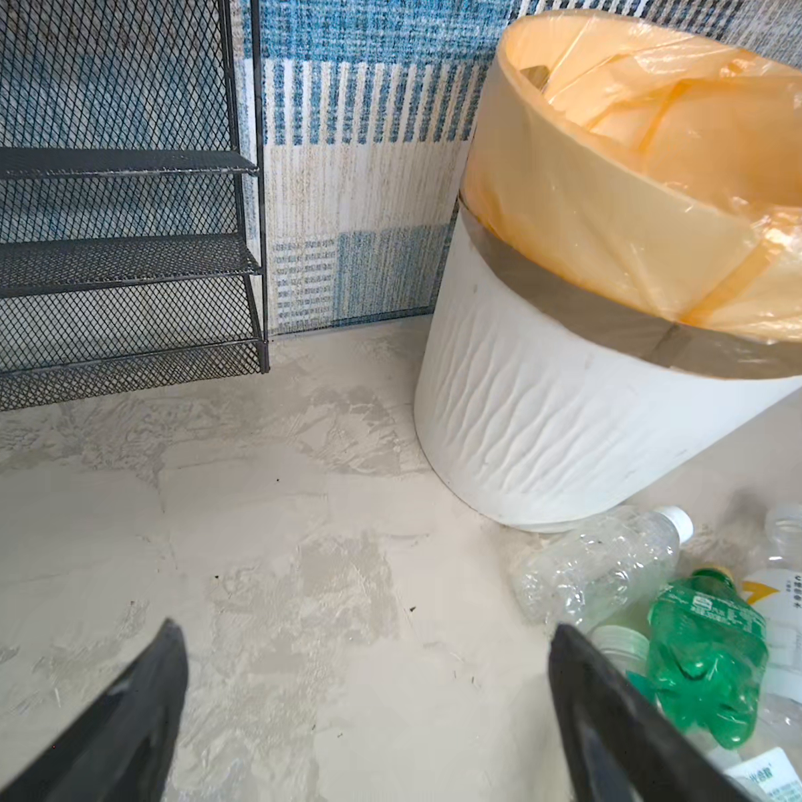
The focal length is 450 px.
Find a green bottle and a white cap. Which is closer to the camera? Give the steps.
Green bottle: at (706, 661), depth ~ 27.9 cm
White cap: at (675, 513), depth ~ 39.1 cm
Compare the depths: 27.9 < 39.1
Answer: green bottle
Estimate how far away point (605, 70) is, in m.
0.340
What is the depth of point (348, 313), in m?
0.548
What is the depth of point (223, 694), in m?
0.309
